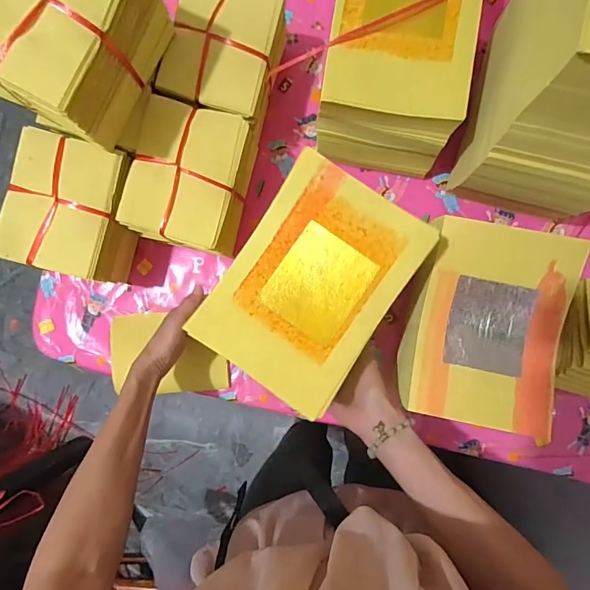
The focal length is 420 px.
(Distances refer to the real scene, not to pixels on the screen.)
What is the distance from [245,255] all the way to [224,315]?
0.07 m

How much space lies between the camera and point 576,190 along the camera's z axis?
45.9 cm

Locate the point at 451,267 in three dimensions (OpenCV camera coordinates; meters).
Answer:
(0.181, -0.031, 0.476)

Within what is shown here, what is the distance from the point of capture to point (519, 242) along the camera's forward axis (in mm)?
461

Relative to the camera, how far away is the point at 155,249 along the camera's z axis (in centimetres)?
62.6

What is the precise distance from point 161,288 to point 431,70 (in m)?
0.46

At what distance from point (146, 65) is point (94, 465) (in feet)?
1.40

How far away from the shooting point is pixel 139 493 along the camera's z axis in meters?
1.34

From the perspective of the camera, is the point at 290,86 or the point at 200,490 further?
the point at 200,490

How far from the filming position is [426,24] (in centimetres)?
46.2

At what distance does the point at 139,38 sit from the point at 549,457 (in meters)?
0.73

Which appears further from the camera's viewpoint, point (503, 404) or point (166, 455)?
point (166, 455)

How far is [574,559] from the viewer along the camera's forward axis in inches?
26.88

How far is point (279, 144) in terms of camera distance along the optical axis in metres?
0.62

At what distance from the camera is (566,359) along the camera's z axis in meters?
0.51

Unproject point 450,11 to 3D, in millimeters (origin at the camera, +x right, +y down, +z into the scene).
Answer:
(171, -312, 459)

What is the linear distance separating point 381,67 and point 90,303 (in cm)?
50.4

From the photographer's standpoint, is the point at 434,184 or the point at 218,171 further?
the point at 434,184

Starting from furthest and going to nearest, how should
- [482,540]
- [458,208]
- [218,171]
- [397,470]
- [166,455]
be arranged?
[166,455], [458,208], [218,171], [397,470], [482,540]

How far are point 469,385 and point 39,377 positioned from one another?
53.85 inches

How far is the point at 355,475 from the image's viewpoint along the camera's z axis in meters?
0.89

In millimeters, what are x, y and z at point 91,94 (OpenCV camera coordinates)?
(-190, -188, 396)

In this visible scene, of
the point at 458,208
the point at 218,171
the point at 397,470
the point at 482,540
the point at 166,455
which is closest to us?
the point at 482,540
